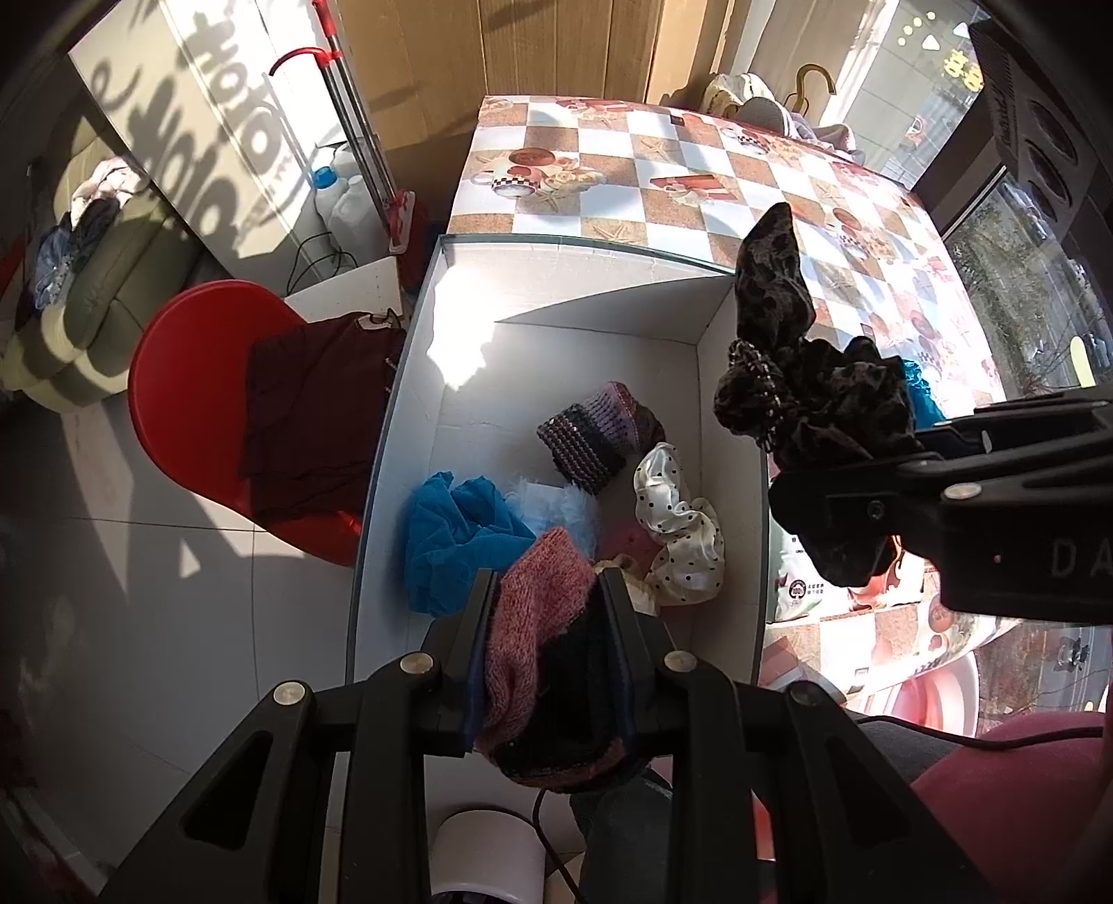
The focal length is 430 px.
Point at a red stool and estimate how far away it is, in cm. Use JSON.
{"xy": [187, 381], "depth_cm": 42.6}
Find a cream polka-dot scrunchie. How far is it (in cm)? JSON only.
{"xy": [686, 572], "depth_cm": 22.1}
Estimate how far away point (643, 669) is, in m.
0.08
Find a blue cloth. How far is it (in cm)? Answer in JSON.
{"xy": [461, 532], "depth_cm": 22.8}
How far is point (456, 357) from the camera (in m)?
0.33
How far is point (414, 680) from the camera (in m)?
0.07
